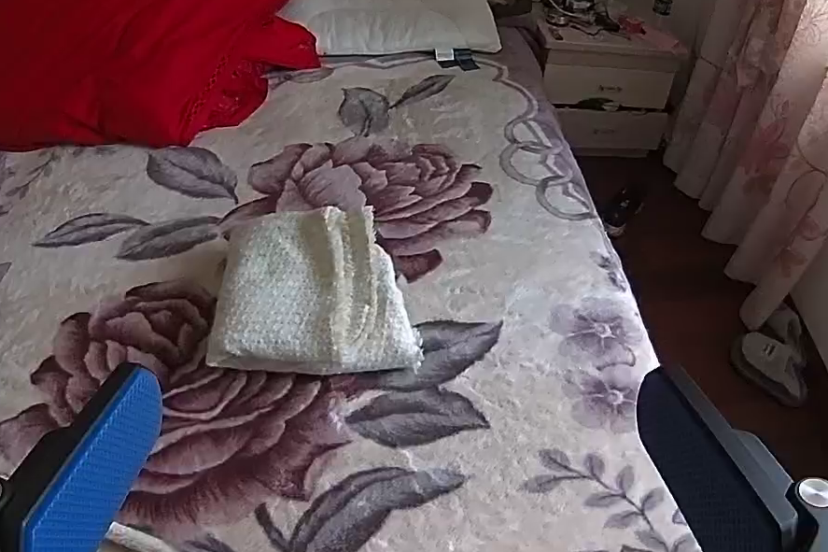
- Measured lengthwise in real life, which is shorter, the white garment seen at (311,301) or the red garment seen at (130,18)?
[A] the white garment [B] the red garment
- A
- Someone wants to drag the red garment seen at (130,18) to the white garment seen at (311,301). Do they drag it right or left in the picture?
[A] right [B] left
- A
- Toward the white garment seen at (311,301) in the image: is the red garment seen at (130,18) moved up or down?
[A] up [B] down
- B
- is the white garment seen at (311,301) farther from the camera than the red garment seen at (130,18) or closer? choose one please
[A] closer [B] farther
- A
